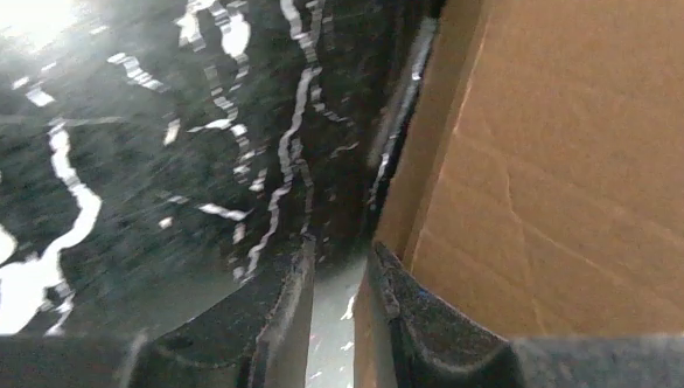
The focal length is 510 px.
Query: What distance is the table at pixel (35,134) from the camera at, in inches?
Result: 3.2 in
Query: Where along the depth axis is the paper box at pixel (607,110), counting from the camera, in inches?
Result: 4.7 in
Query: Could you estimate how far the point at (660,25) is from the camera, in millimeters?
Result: 110 mm
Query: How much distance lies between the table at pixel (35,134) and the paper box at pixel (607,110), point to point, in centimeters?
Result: 12.0 cm
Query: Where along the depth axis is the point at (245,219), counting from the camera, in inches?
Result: 5.5 in
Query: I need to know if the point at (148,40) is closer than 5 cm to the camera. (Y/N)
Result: N
